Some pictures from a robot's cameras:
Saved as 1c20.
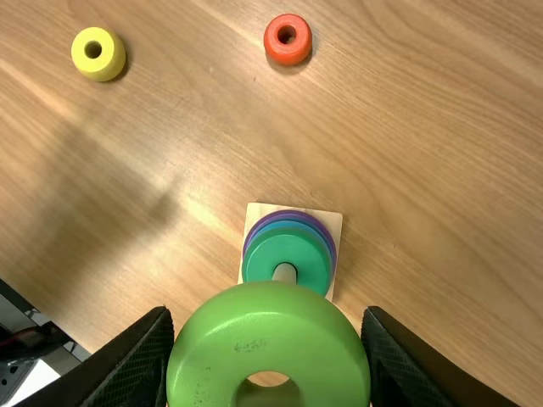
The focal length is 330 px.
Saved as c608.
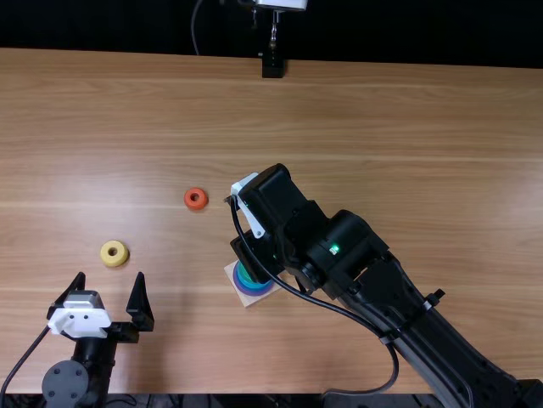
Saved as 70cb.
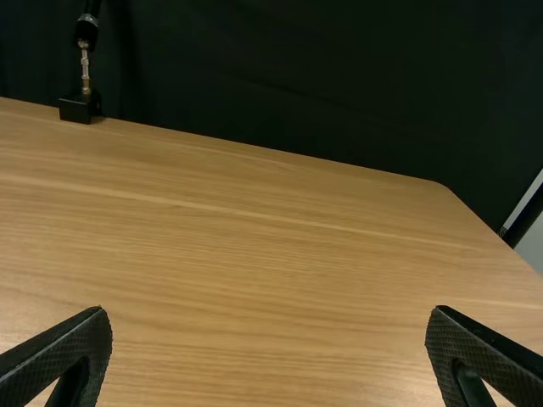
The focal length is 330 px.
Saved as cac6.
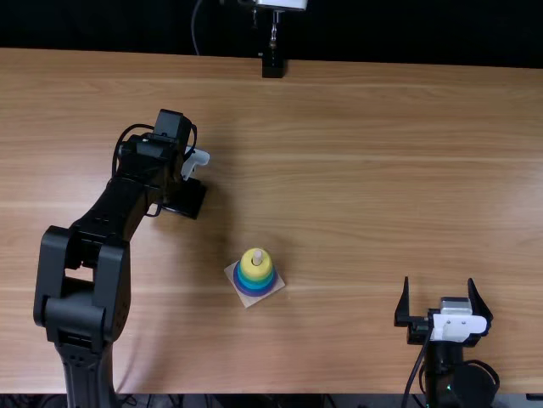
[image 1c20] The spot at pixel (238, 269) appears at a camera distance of 12.2in.
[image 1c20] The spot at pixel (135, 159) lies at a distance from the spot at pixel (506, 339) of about 15.0in.
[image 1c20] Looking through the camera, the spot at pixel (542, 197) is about 11.3in away.
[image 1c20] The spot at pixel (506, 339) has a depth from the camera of 11.4in.
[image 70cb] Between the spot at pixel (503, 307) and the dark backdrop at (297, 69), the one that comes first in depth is the spot at pixel (503, 307).
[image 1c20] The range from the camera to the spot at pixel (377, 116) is 11.8in.
